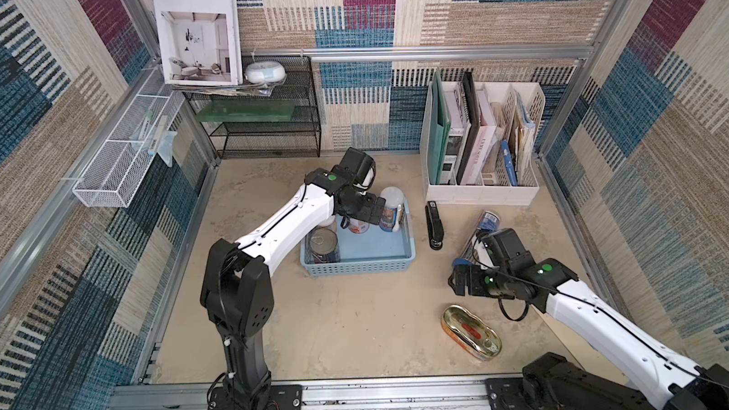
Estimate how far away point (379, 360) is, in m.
0.814
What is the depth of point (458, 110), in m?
0.989
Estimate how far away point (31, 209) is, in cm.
58.8
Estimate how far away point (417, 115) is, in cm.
116.2
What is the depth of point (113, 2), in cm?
79.3
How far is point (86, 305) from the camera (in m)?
0.708
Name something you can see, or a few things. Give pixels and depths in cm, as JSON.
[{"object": "black wire mesh shelf", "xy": [299, 137], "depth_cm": 121.4}, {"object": "white round device", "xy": [271, 71], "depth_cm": 88.3}, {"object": "Inedia magazine", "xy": [198, 12], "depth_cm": 78.1}, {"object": "green tray on shelf", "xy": [254, 110], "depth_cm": 107.3}, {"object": "green folder", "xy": [439, 122], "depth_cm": 86.4}]
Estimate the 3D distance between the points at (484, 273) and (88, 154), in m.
0.845
